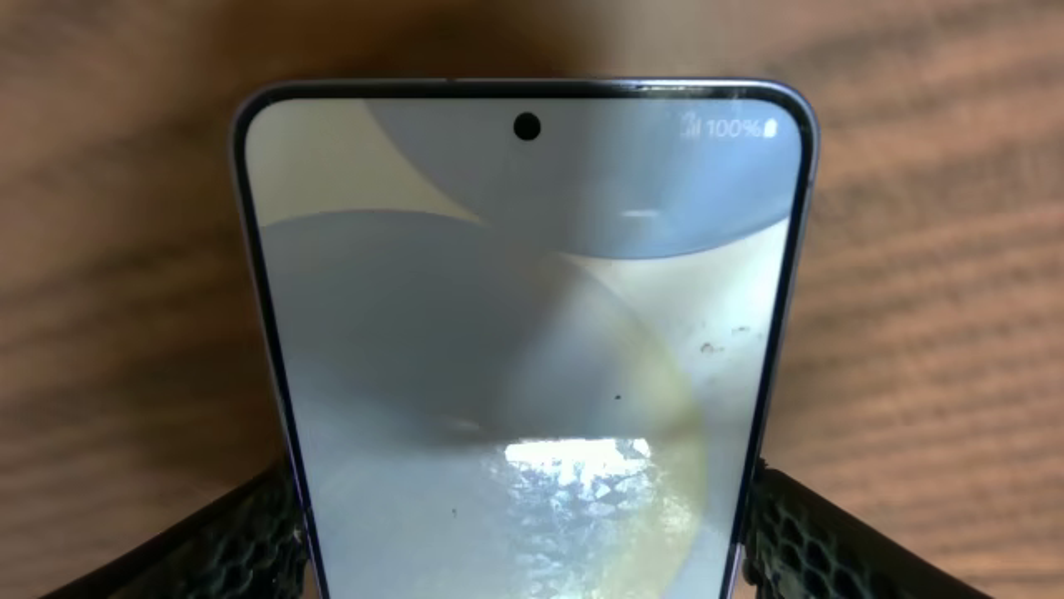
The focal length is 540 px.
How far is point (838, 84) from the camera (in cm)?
7.5
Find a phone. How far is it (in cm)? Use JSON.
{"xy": [526, 235], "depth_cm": 7.0}
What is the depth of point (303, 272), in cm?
7.1
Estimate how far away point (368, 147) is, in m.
0.065
